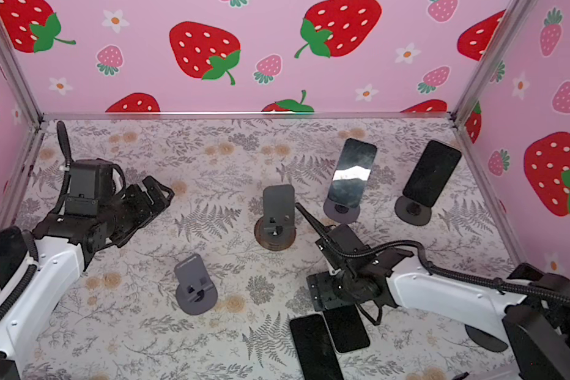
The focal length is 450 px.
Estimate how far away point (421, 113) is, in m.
1.266
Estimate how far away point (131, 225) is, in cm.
75.1
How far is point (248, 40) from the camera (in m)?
1.098
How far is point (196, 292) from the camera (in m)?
0.863
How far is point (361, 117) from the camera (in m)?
1.238
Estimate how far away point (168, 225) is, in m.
1.018
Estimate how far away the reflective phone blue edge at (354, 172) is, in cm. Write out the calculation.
Edge pixels: (345, 204), (362, 140)
True span ≈ 14.4 cm
Apparent span = √((362 - 345)² + (204 - 140)²) = 66 px
Distance = focal length · true span / apparent span = 450 · 14.4 / 66 = 98.2 cm
